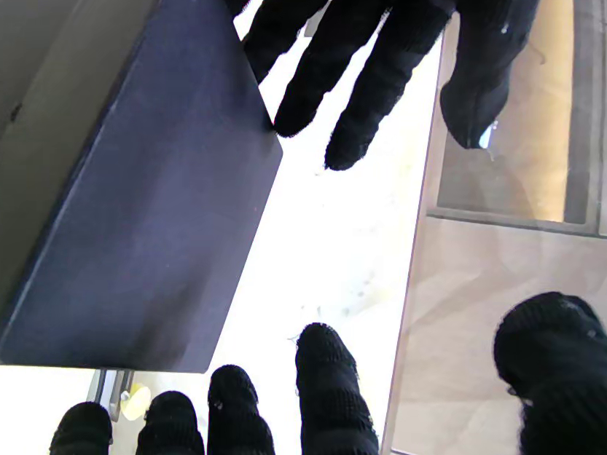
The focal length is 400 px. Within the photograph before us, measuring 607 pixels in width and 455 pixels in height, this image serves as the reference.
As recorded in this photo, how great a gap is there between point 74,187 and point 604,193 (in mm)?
465

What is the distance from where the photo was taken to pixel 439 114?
17.76 inches

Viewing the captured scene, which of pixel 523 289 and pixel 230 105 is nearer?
pixel 230 105

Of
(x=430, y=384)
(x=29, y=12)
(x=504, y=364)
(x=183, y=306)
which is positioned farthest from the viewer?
(x=430, y=384)

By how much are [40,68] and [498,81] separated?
0.136 metres

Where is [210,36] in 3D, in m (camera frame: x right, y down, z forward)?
(-0.033, -0.067, 0.139)

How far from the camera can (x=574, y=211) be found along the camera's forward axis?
0.408 metres

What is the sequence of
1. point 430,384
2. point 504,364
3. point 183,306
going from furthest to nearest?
point 430,384 > point 183,306 > point 504,364

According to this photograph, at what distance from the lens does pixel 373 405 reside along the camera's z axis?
1.313 feet

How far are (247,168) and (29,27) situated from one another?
109 millimetres

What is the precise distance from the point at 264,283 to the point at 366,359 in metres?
0.131

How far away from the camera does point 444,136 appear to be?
44.3 cm

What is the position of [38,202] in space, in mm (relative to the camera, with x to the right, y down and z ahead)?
(-56, -5, 80)

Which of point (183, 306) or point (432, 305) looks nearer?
point (183, 306)

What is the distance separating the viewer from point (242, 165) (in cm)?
18.7

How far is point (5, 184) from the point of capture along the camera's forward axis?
8.3cm

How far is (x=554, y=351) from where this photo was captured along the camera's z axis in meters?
0.066

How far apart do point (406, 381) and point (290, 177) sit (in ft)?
0.809

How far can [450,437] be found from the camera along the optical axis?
389 mm

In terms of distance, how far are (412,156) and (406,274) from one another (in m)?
0.128

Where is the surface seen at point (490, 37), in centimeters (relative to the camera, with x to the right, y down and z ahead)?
(5.7, -5.8, 13.0)

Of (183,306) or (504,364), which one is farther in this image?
(183,306)

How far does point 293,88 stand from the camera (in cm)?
20.1
